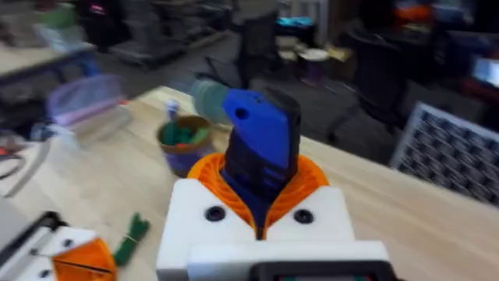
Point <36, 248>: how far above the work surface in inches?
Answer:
Its height is 7.4 inches.
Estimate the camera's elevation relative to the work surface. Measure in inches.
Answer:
The camera is at 18.4 inches.
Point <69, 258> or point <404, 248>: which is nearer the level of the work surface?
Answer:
It's point <404, 248>.
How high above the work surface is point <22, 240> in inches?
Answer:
It's 7.7 inches up.
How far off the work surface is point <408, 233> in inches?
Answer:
It's 0.0 inches up.
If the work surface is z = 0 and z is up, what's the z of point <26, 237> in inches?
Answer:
Its height is 7.7 inches.
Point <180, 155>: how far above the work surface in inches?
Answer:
Its height is 2.6 inches.
